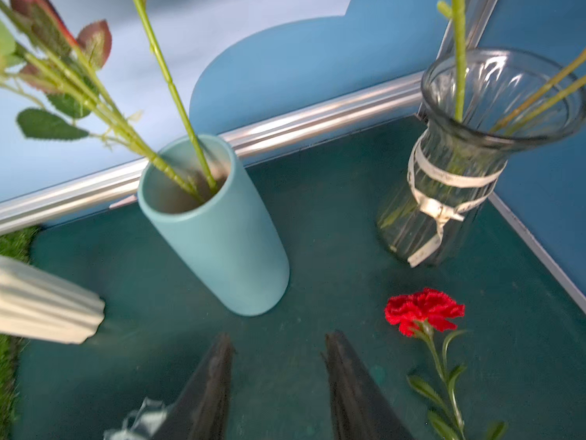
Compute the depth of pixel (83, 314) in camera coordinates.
roughly 31.6 cm
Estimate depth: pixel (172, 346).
roughly 32.9 cm
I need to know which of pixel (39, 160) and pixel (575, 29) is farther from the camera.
pixel (39, 160)
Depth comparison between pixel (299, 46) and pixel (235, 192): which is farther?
pixel (299, 46)
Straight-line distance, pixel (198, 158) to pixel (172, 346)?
roughly 24.4 cm
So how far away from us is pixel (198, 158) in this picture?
roughly 20.1 cm
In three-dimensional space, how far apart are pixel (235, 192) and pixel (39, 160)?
roughly 36.8 cm
